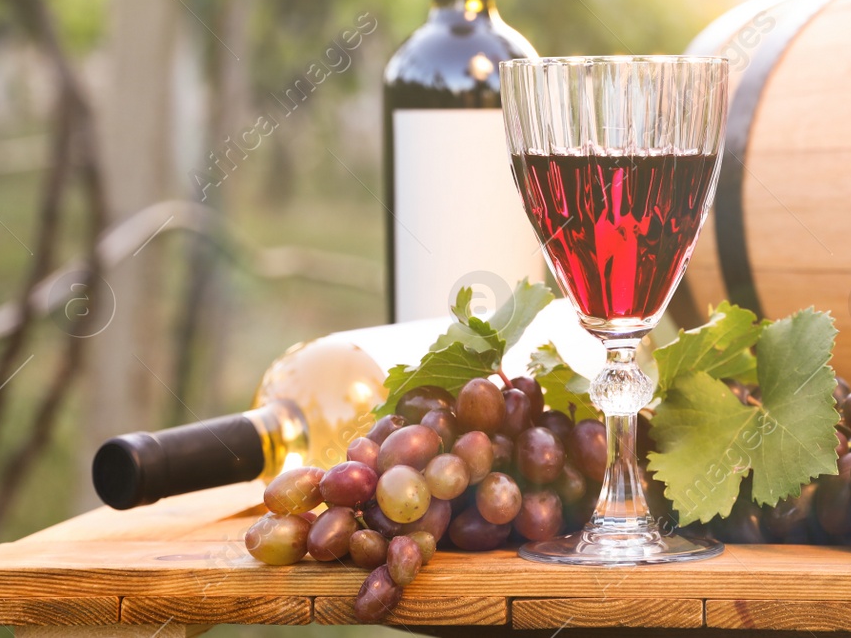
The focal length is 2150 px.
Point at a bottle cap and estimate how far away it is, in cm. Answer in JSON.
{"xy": [177, 461], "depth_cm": 85.0}
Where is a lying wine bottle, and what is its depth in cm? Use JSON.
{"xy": [305, 410], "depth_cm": 92.9}
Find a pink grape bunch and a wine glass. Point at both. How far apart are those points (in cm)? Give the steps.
Pink grape bunch: at (436, 488), depth: about 80.0 cm
Wine glass: at (618, 238), depth: about 83.8 cm
Gap across the image: about 11.2 cm
Depth gap = 83.8 - 80.0 = 3.8 cm
Total distance = sqrt(gap across the image^2 + depth gap^2) = sqrt(11.2^2 + 3.8^2) = 11.8 cm
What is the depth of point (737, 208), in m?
1.07
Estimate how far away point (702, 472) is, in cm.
82.3
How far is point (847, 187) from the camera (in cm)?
102.6
